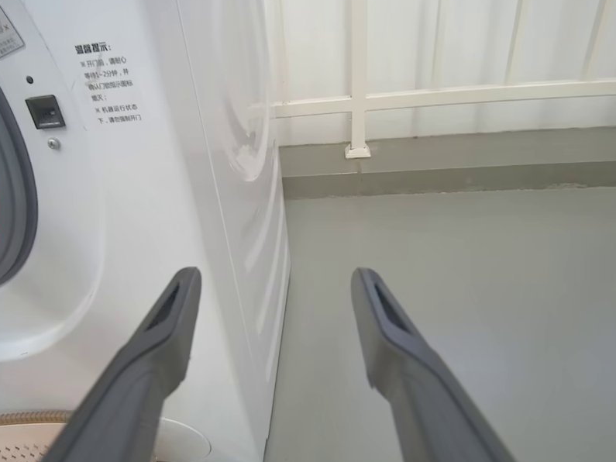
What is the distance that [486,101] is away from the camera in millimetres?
1104

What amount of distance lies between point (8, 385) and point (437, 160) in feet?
3.46

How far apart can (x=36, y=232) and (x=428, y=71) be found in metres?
1.06

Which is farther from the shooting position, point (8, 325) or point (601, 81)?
point (601, 81)

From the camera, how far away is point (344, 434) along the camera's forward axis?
52.5cm

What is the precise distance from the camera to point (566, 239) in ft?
2.92

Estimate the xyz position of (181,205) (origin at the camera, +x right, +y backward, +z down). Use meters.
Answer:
(-0.085, -0.253, -0.017)

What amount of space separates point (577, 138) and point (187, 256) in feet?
4.17

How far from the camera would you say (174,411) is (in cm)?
38.1

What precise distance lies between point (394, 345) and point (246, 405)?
1.164ft

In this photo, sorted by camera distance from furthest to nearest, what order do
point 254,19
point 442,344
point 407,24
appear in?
point 407,24 → point 442,344 → point 254,19

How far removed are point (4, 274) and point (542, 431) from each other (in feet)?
2.15

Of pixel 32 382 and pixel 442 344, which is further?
pixel 442 344

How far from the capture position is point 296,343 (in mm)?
666

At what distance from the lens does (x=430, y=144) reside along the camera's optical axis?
119.7 cm

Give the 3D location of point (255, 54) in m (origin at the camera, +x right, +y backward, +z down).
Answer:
(-0.066, -0.488, -0.220)

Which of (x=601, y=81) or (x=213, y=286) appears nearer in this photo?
(x=213, y=286)

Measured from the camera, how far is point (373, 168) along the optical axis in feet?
3.56

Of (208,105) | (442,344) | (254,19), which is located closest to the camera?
(208,105)

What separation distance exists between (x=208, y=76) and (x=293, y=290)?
54.5 centimetres

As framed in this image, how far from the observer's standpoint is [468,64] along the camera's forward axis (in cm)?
109.0

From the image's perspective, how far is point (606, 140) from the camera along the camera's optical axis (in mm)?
1156

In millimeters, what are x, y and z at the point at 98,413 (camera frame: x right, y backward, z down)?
(-34, -58, 30)
